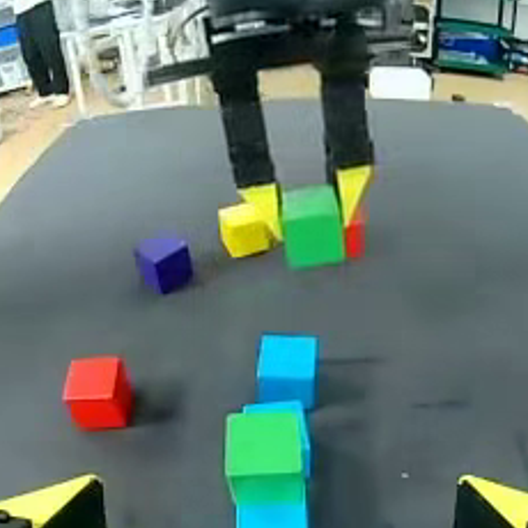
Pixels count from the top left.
> To reach the purple cube at (161, 260), which way would the blue cube at (290, 354) need to slide across the image, right or left?
Left
> Would the robot find the green cube at (311, 210) too wide for its fingers, which open to 2 centimeters?
Yes
> Does the purple cube at (161, 260) appear to the left or to the right of the green cube at (311, 210) in the frame?
Left
> Would moving the red cube at (95, 389) left or right bring it to the horizontal centre of the image?
Right
> On screen, relative to the purple cube at (161, 260), is the blue cube at (290, 354) up or down?
Down
> vertically in the picture, does the green cube at (311, 210) go down or up to reach the red cube at (95, 389)?
Down
